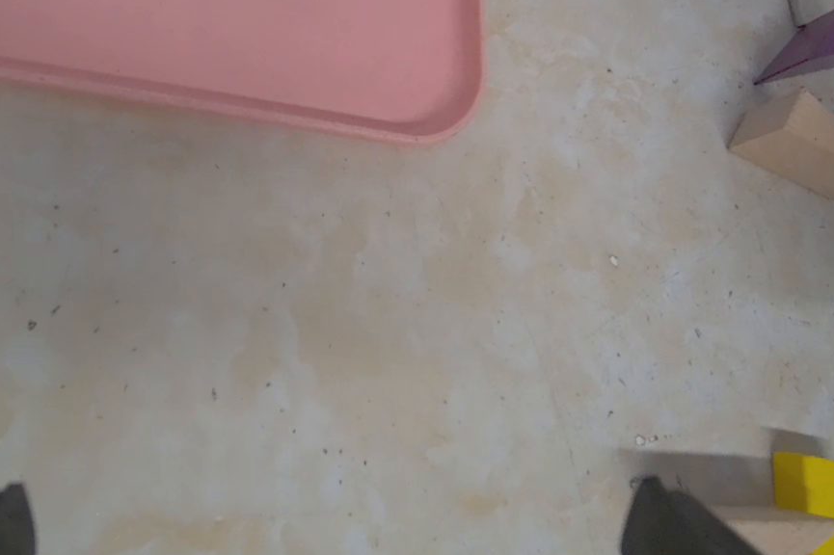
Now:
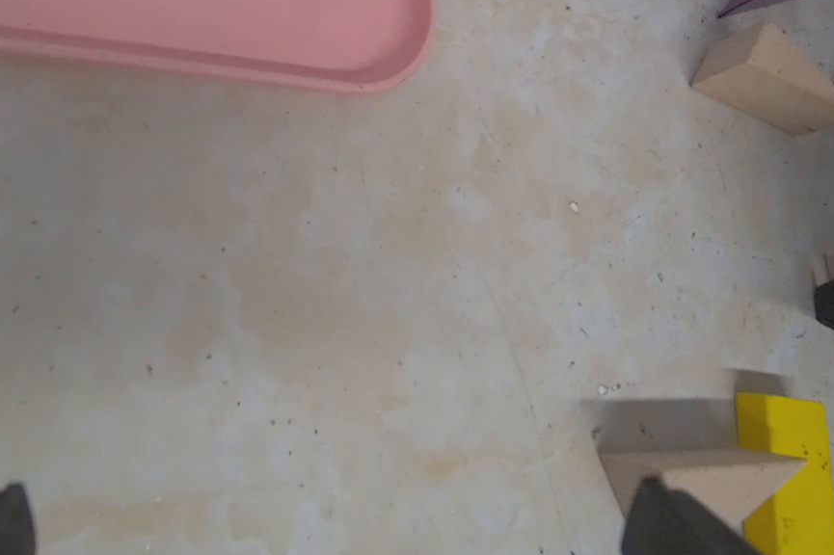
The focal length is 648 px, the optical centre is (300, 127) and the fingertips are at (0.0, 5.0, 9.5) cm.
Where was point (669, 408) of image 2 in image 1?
[706, 463]
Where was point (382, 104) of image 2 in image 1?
[433, 155]
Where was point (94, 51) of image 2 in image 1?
[176, 97]
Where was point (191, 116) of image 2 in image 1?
[258, 159]
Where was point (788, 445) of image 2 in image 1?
[825, 506]
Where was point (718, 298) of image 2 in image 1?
[755, 356]
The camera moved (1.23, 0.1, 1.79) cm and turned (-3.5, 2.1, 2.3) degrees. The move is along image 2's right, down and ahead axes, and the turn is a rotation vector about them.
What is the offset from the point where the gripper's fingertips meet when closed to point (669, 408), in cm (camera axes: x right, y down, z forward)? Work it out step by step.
Match in image 1: (706, 463)
Lens distortion: small, but non-square pixels can throw off triangulation
Estimated depth ≈ 24.3 cm
Right of the camera ≈ 13.8 cm
Down from the camera ≈ 9.9 cm
From the fingertips = (right, down, depth) - fingertips = (13.8, 9.9, 24.3) - (0.0, 5.0, 9.5) = (13.8, 4.9, 14.8) cm
Would the fingertips close on that exact spot? no
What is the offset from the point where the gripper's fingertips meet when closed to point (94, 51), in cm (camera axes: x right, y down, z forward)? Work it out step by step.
Match in image 1: (176, 97)
Lens distortion: small
Corrected for the turn = (176, 97) rotated by (3.5, -2.1, -2.3) degrees = (149, 62)
Parallax in x = 149 - 94 = 55 px
Pixels from centre = 149 - 300 = -151 px
Depth = (focal length · move right - pixels from centre · move ahead) / parallax = (648 · 1.23 - (-151) · 1.79) / 55 = (797.04 - (-270.29)) / 55 = 1067.33 / 55 = 19.4 cm
Right of the camera ≈ -6.2 cm
Down from the camera ≈ -2.1 cm
From the fingertips = (right, down, depth) - fingertips = (-6.2, -2.1, 19.4) - (0.0, 5.0, 9.5) = (-6.2, -7.1, 9.9) cm
Would the fingertips close on that exact spot? no
